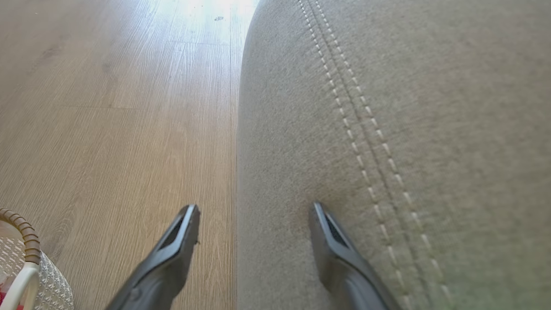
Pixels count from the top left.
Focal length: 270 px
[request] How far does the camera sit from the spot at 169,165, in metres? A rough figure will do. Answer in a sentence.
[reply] From the viewpoint of this photo, the spot at 169,165 is 0.47 m away.
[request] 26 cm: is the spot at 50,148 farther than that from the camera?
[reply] Yes
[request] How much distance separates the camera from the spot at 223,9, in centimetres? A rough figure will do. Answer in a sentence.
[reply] The spot at 223,9 lies at roughly 85 cm from the camera.
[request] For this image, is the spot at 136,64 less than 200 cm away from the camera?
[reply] Yes
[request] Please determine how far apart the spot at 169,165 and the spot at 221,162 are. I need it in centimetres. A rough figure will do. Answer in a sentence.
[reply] Taking depth into account, the spot at 169,165 and the spot at 221,162 are 9 cm apart.
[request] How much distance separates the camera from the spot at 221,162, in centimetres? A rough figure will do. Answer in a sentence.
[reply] The z-distance from the camera to the spot at 221,162 is 48 cm.
